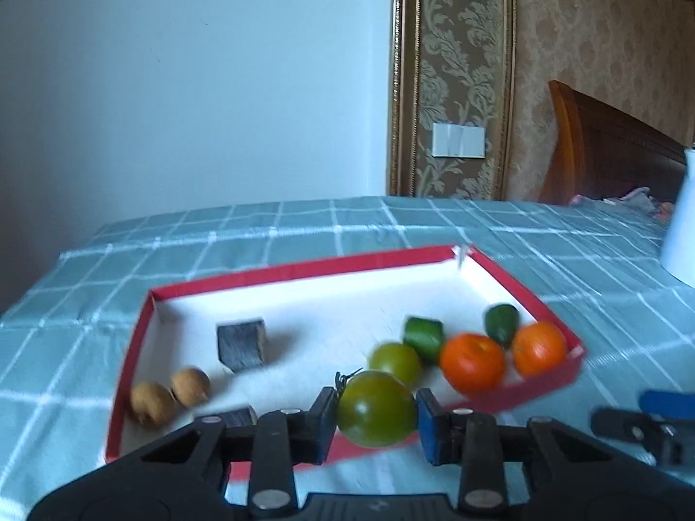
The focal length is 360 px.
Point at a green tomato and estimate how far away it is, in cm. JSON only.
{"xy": [376, 406], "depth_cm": 12.9}
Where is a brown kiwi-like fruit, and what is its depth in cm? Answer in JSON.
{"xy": [190, 384], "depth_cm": 19.6}
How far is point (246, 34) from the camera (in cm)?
58.3
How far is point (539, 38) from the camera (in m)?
0.836
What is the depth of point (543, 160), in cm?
107.7
